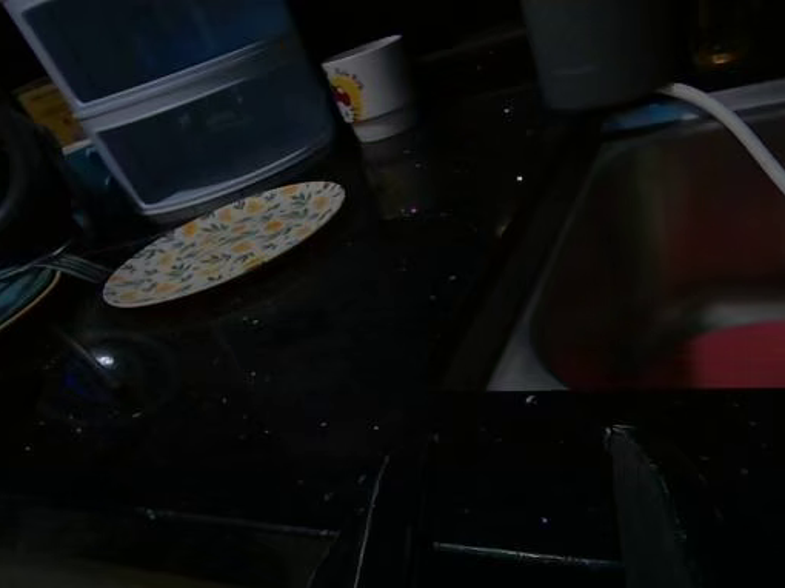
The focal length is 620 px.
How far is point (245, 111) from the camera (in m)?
0.598
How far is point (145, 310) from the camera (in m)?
0.436
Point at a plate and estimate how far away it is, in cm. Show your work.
Location: (211, 250)
Edges: (106, 300), (341, 189)
Size in pixels = sqrt((341 - 106)^2 + (300 - 189)^2) = 260 px
Physical size ≈ 19.7 cm
Distance = focal length * physical size / size in pixels = 620 * 19.7 / 260 = 47.0 cm
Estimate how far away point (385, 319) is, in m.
0.312
